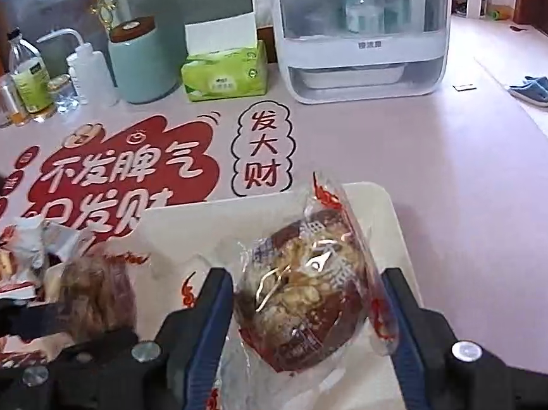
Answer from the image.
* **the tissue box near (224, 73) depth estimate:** 23.2 inches
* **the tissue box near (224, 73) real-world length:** 5.4 inches
